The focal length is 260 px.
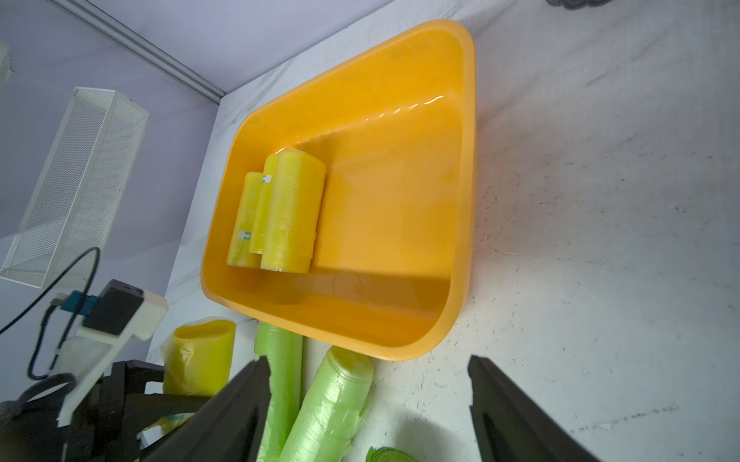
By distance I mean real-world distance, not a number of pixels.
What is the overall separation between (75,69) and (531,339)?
0.85 m

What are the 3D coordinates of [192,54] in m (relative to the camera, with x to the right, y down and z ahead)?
(-0.387, -0.357, 0.580)

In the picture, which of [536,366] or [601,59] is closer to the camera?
[536,366]

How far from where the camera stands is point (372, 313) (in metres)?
0.25

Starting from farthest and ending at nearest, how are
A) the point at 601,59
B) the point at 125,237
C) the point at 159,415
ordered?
the point at 125,237 → the point at 159,415 → the point at 601,59

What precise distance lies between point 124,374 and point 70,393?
38mm

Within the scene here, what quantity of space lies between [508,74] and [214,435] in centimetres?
30.3

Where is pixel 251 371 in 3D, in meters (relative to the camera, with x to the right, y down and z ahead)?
(-0.039, 0.046, 0.088)

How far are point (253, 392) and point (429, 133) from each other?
255mm

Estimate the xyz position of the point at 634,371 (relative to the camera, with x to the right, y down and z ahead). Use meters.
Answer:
(0.158, 0.080, 0.152)

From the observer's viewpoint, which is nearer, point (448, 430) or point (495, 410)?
point (495, 410)

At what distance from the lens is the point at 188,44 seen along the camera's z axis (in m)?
0.55

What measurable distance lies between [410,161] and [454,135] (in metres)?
0.05

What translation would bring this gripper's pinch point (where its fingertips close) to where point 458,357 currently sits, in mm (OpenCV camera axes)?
(74, 48, 113)

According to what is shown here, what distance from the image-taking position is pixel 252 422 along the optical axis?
0.289ft

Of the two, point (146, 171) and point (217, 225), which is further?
point (146, 171)

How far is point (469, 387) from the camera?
199mm

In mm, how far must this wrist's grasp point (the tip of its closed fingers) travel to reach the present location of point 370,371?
149

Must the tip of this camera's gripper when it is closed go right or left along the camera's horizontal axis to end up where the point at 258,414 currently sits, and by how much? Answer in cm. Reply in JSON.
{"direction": "left", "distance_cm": 3.9}

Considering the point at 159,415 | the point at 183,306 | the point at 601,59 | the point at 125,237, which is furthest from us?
the point at 125,237

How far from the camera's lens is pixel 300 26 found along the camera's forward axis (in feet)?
1.53

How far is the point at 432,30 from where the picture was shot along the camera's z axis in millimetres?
212

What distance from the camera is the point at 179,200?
0.65 metres

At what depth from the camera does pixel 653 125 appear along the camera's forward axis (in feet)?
0.57

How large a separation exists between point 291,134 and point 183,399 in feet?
1.08

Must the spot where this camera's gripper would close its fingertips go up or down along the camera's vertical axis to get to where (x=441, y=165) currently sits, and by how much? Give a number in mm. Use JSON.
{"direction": "up", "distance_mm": 106}

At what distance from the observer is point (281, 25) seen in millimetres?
471
